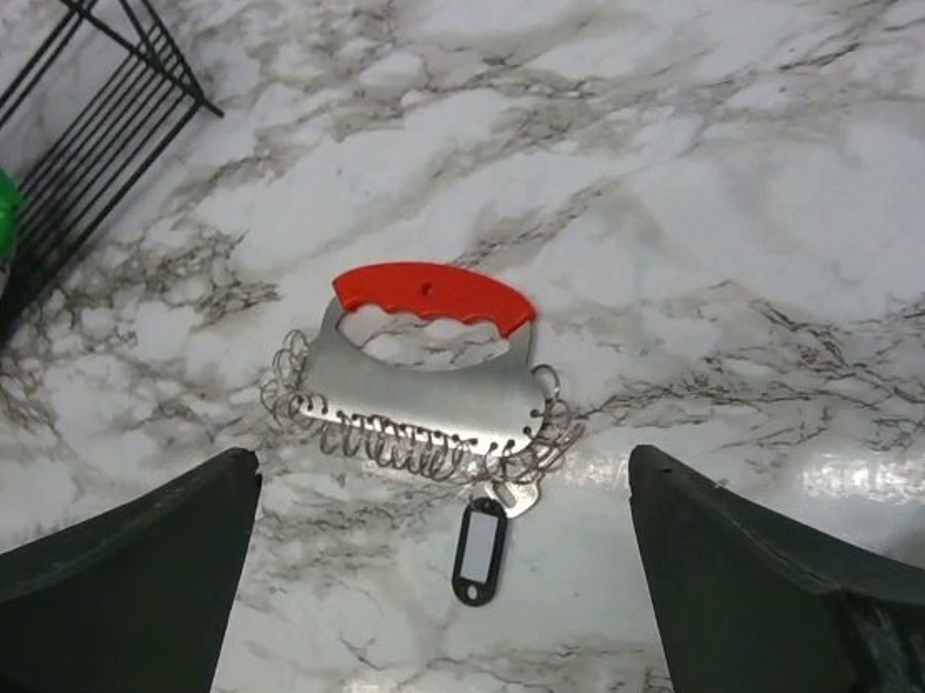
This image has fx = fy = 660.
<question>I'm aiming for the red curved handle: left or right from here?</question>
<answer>Left.</answer>
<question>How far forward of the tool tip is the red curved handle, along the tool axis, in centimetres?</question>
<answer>Approximately 17.0 centimetres.</answer>
